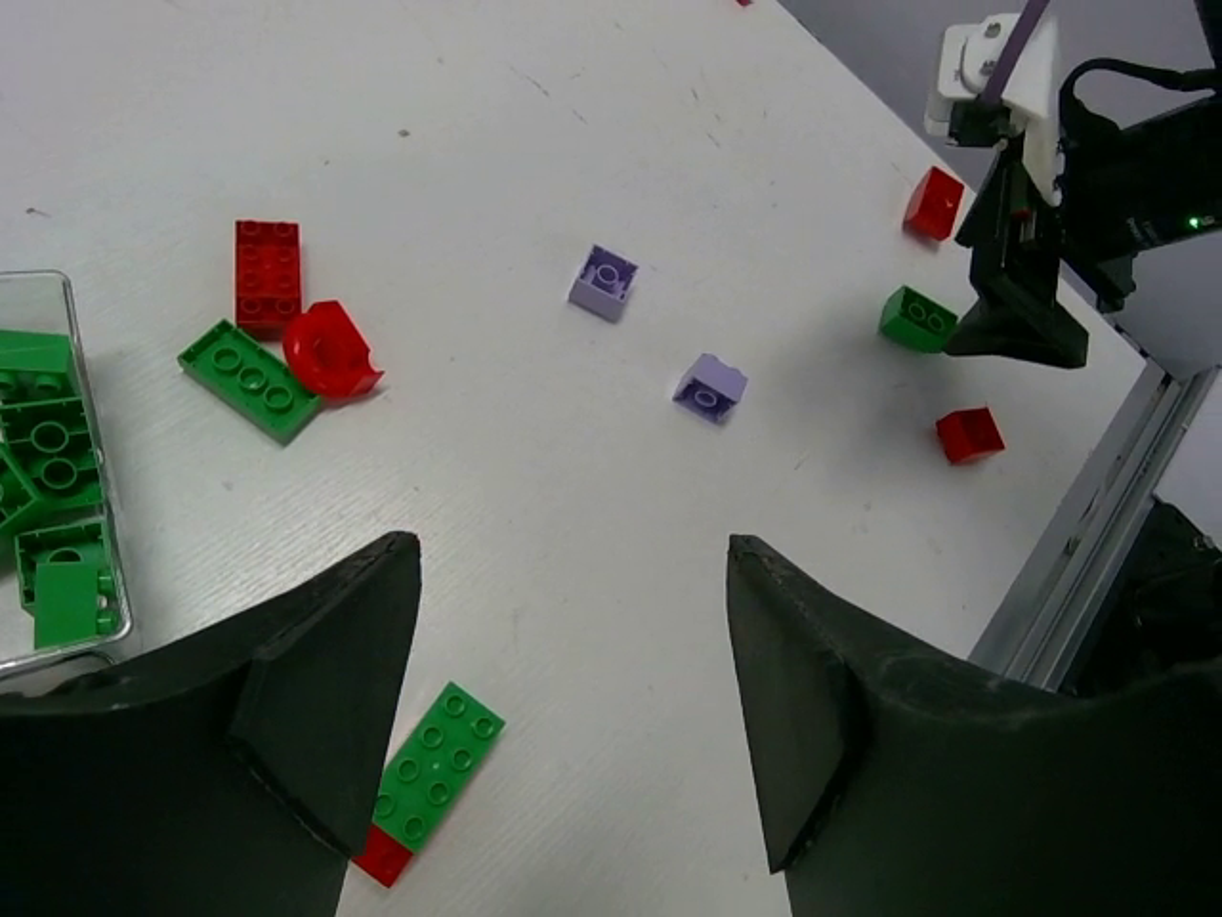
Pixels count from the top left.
Operator: Moving straight at a fixed speed, which of the red lego @ <936, 201> or the green brick @ <226, 362> would take the camera more seconds to touch?
Robot: The red lego.
Operator: If the arms must not cross, with one working from the image's left and the other from its right, which object goes to the right arm, the green brick @ <226, 362> or the red lego @ <936, 201>?
Robot: The red lego.
Operator: Suppose a depth sensor read the green brick @ <226, 362> as exactly as far away as the red lego @ <936, 201>, and the reading for the red lego @ <936, 201> was accurate. Was the reading for the green brick @ <226, 362> too low or too high?
Robot: Too high.
Operator: If this photo were placed immediately to the right of another photo, would the red lego @ <936, 201> be closer to the join than to this photo's outer edge?
Robot: No.
Operator: If the aim is to nudge the green brick @ <226, 362> so it ends up nearer the green lego @ <913, 319>, should the gripper contact the green brick @ <226, 362> on its right or left side from the camera's perspective?
Robot: Left.
